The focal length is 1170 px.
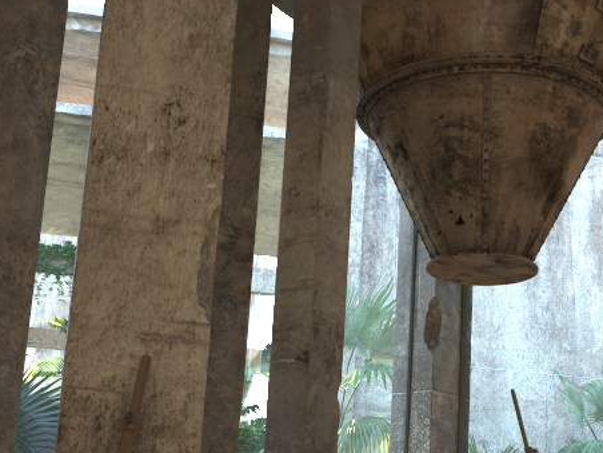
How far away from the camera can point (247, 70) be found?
374 inches

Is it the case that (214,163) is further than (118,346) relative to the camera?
Yes

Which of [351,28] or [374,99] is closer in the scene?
[351,28]

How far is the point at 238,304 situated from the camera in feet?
29.2

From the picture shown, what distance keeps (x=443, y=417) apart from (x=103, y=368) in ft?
21.0

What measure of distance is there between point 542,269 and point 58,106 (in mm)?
21851

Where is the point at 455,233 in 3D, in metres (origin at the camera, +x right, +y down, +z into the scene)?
(1.11, 0.05, 8.51)

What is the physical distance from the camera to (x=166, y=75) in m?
5.55

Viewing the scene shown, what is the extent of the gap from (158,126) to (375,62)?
3574mm

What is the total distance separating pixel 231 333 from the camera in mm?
8830

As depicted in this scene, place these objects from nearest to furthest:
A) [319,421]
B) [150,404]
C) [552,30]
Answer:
1. [150,404]
2. [319,421]
3. [552,30]

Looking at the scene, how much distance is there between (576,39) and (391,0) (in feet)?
4.35

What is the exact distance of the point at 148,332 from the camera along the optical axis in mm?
5169

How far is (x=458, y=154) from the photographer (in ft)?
27.6

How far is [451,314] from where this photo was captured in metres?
11.3

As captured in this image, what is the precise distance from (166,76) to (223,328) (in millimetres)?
3590

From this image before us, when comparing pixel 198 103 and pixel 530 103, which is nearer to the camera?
pixel 198 103

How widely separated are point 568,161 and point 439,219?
3.35ft

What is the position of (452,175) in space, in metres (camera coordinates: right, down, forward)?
(1.08, -0.36, 8.46)

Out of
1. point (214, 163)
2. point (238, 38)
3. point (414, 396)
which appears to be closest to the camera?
point (214, 163)

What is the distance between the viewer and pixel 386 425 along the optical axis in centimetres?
4397

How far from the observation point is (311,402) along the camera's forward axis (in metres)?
6.63

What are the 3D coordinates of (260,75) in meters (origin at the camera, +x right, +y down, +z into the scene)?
(-0.33, -1.20, 9.51)
